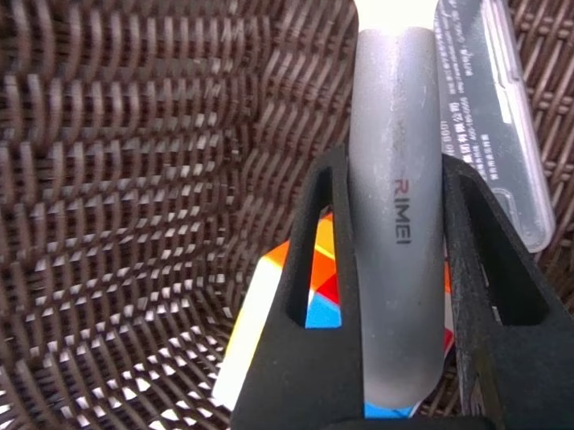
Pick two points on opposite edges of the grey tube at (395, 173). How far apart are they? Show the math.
True span ≈ 11.2 cm
Opposite edges: (392, 32), (400, 407)
Apparent span = √((400 − 392)² + (407 − 32)²) = 375 px
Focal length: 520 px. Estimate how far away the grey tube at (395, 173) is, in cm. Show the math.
Depth = focal length × true span ÷ apparent span = 520 × 11.2 ÷ 375 = 15.5 cm
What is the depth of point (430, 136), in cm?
15.4
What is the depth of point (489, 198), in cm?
14.5
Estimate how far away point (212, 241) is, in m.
0.225
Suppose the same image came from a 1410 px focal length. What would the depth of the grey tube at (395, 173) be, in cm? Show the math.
Depth = focal length × true span ÷ apparent span = 1410 × 11.2 ÷ 375 = 42.1 cm
